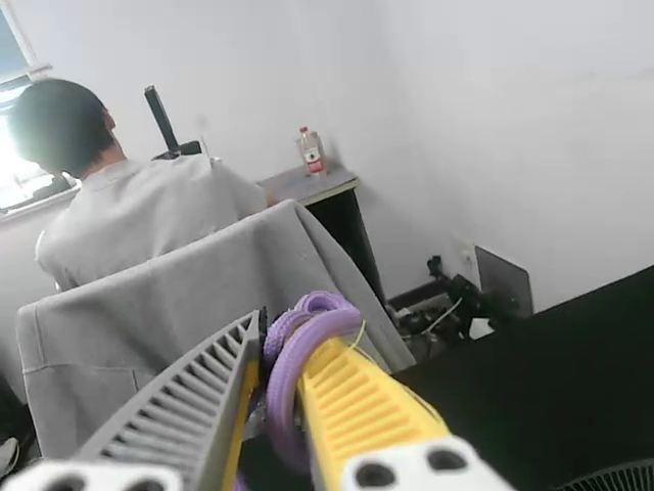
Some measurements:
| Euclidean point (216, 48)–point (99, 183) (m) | 1.28 |
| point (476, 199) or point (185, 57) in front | point (476, 199) |
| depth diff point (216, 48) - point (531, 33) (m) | 0.96 |
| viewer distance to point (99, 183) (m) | 0.94 |
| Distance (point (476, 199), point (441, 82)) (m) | 0.41 |
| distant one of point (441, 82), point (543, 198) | point (441, 82) |
